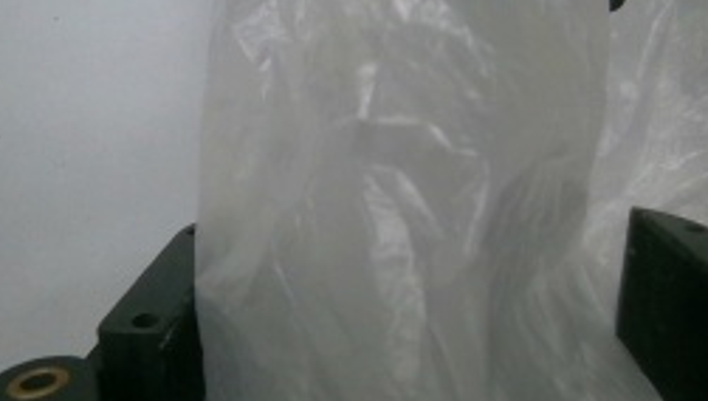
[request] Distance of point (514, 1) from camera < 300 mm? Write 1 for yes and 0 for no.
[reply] 1
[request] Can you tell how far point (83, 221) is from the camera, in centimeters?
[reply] Somewhere near 11.9 cm.
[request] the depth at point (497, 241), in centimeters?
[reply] 9.6 cm or so.
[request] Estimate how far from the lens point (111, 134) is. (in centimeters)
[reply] It's about 12.9 cm away.
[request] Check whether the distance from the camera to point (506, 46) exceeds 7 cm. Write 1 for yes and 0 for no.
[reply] 1
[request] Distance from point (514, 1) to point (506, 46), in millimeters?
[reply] Close to 12 mm.
